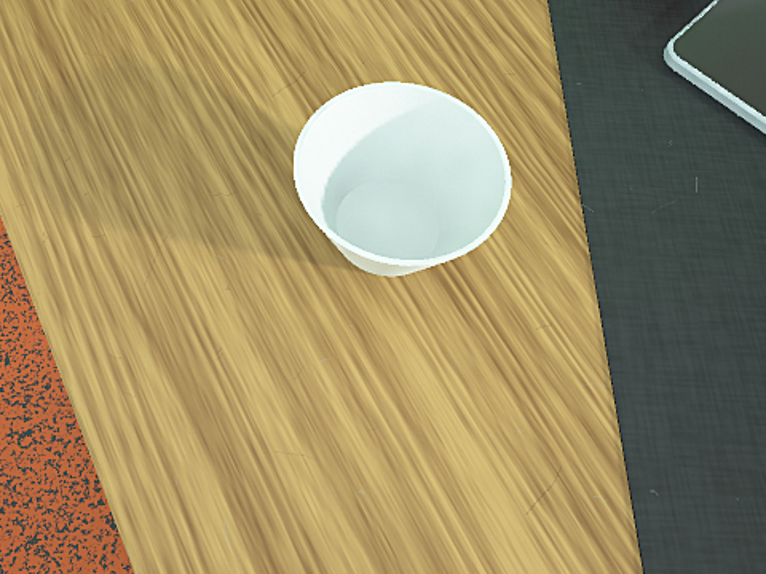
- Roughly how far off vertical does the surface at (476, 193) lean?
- Roughly 21 degrees.
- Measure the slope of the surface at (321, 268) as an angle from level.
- Roughly 0 degrees.
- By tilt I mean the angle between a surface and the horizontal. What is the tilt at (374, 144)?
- Roughly 69 degrees.
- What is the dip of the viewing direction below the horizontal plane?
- Roughly 64 degrees.
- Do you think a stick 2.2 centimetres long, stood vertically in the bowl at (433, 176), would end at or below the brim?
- Yep.
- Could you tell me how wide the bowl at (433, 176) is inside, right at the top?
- Roughly 8.1 centimetres.
